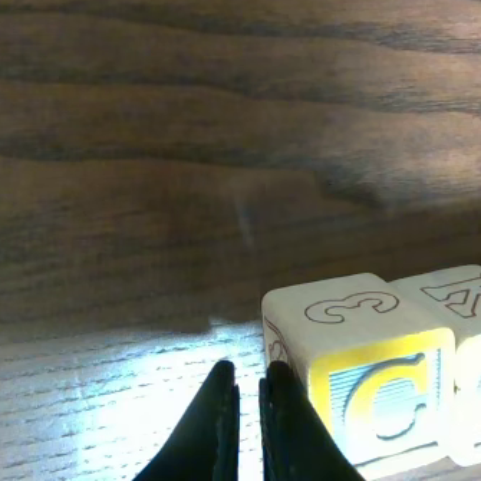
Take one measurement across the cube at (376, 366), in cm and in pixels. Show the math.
Physical size ≈ 4.2 cm
Endpoints: (310, 283), (442, 449)
Apparent size = √((442 − 310)² + (449 − 283)²) = 212 px
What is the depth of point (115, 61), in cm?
9.0
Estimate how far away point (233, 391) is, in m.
0.085
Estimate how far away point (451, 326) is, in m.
0.092
